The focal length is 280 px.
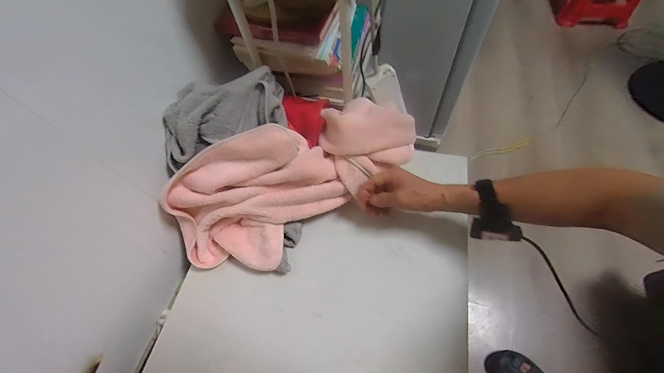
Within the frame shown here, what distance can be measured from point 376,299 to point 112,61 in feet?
1.936

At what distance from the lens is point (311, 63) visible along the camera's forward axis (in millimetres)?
524

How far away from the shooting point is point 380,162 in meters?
0.500

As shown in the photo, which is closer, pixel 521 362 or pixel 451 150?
pixel 521 362

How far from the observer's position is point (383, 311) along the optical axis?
1.605 feet

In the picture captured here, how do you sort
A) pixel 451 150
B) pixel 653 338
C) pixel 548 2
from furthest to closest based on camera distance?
1. pixel 548 2
2. pixel 451 150
3. pixel 653 338

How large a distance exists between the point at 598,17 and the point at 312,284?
228.7 cm

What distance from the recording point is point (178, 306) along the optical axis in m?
0.493

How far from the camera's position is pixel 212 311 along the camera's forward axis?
48.4 cm

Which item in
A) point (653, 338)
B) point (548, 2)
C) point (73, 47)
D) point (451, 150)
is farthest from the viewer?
point (548, 2)

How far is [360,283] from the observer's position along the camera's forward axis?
506 mm

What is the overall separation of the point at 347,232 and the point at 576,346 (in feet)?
2.604

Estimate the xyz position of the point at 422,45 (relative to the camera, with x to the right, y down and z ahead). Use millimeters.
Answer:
(362, -567, 1126)

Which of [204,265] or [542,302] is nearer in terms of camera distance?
[204,265]

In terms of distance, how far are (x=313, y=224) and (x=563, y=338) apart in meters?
0.832

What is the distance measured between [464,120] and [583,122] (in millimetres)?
505

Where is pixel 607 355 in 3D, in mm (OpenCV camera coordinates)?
(749, 461, 764)

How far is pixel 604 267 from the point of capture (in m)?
0.800

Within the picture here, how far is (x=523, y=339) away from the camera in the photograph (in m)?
0.831

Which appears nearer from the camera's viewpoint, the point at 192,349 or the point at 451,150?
the point at 192,349

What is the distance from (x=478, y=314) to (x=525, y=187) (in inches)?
26.46

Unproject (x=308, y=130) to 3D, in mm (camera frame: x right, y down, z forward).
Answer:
(-43, -103, 517)

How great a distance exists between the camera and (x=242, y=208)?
0.479 meters
